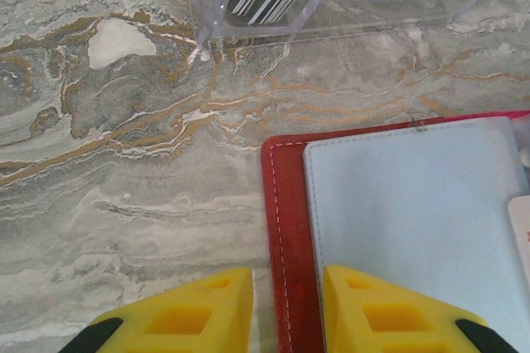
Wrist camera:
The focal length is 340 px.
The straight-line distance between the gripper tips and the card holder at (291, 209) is 0.022 m.
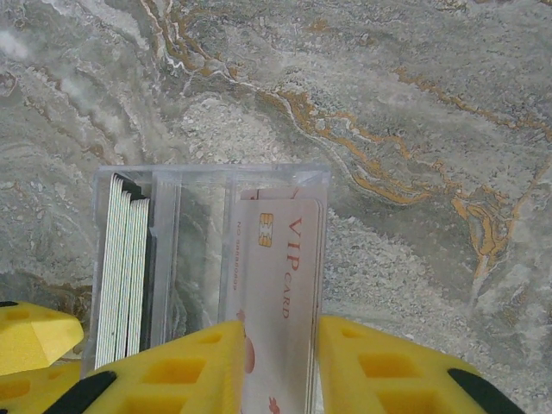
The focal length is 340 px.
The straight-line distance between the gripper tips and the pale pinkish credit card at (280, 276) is 0.020 m.
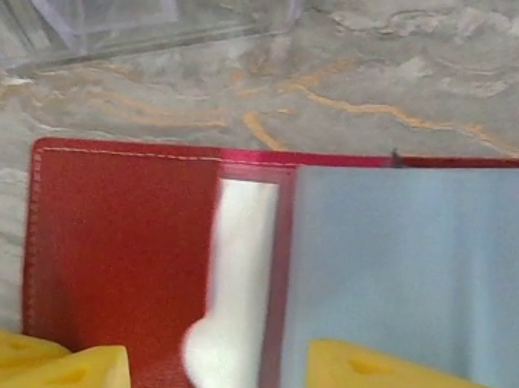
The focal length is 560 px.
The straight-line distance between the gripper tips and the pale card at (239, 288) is 0.043 m.
